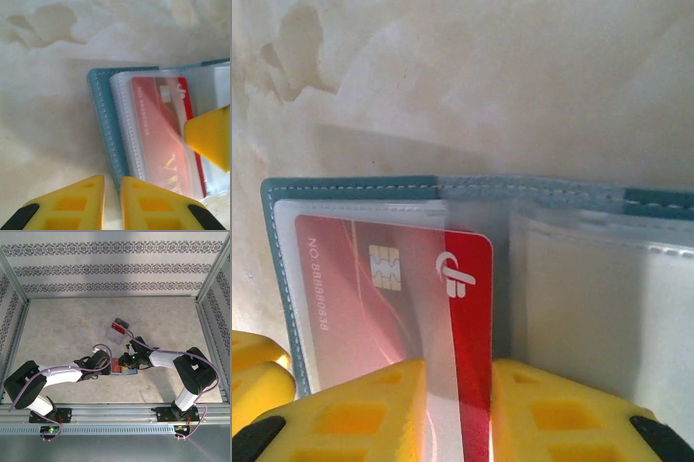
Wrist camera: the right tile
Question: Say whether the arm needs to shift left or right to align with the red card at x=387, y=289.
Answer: From the hand's current position, the red card at x=387, y=289 is to the left.

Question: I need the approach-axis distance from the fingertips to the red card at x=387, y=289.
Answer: The forward distance from the fingertips along the gripper's axis to the red card at x=387, y=289 is 1.0 cm.

